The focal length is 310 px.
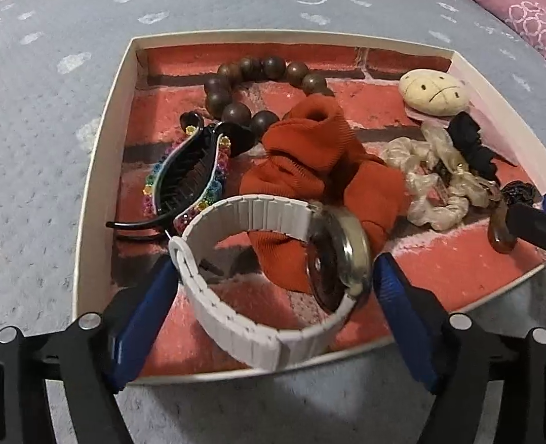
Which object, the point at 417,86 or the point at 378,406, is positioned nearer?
the point at 378,406

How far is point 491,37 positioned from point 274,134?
24.29 inches

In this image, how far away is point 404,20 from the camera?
385 millimetres

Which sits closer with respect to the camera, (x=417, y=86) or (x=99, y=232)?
(x=99, y=232)

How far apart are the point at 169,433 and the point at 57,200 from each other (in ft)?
0.47

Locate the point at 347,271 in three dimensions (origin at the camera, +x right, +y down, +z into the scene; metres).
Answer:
(0.025, 0.017, 0.102)

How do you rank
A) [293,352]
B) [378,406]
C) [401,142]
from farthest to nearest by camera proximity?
[401,142], [378,406], [293,352]

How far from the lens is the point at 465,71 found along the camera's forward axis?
259mm

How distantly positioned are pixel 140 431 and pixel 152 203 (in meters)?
0.11

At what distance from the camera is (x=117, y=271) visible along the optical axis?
138 mm

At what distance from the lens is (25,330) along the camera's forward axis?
115mm

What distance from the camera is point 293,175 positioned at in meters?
0.14

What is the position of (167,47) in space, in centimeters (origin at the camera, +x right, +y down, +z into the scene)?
(-8.6, -13.7, 21.4)

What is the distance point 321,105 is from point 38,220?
0.17 meters

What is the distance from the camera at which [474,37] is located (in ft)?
1.31

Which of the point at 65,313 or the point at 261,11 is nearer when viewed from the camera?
the point at 65,313

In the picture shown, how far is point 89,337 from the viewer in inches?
2.61

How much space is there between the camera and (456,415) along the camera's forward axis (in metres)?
0.04

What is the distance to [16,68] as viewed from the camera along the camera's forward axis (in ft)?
0.76

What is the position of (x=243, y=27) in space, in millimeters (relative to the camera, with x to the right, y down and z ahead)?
(-33, -210, 292)

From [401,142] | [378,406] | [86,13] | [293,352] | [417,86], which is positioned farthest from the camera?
[86,13]

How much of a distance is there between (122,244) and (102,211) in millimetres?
20

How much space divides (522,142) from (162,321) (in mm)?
303
